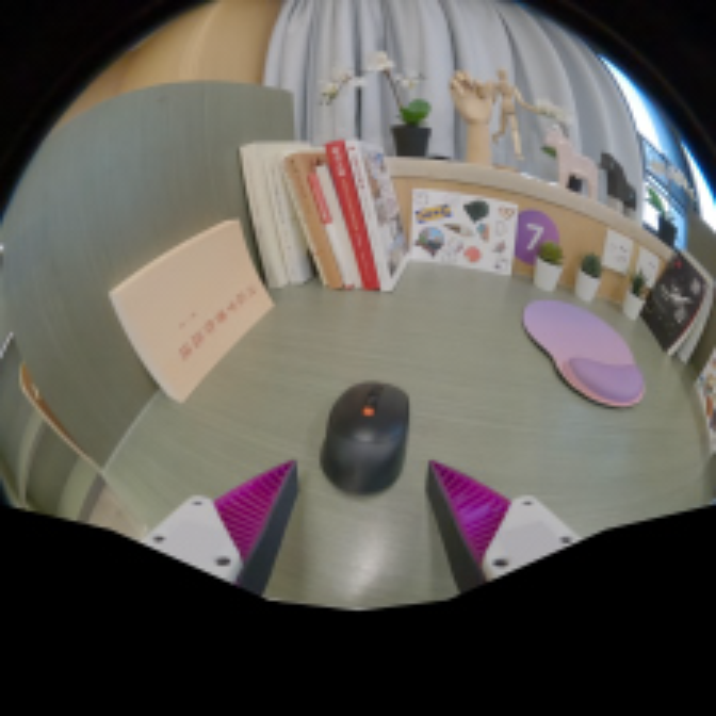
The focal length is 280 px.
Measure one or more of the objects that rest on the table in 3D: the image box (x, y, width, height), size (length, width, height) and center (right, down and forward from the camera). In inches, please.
1. black computer mouse: [320, 380, 89, 112]; [3.7, 2.4, 1.5]; [0.3, 2.4, 8.5] in

